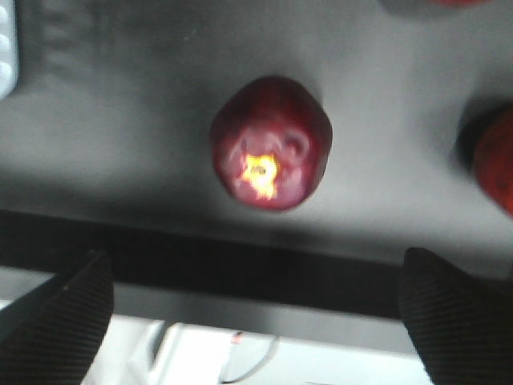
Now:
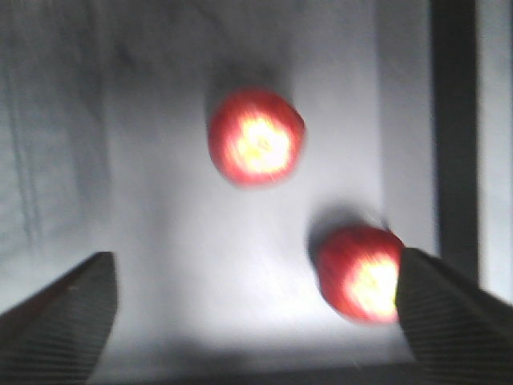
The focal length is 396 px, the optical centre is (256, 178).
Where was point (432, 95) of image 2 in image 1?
out of view
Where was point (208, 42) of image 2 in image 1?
out of view
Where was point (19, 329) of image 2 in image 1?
on the gripper
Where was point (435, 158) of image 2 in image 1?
out of view
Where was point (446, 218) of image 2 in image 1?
out of view
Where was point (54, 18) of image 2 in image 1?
out of view
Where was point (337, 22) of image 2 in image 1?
out of view
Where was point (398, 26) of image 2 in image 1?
out of view
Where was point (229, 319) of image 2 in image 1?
[332, 191]
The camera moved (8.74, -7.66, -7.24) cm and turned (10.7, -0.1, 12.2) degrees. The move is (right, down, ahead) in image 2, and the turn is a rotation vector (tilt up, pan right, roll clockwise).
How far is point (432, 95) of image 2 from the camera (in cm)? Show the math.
Same point in image 1: out of view, so can't triangulate
Depth ≈ 34.1 cm
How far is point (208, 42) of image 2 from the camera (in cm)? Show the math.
Same point in image 1: out of view, so can't triangulate
Depth ≈ 34.1 cm
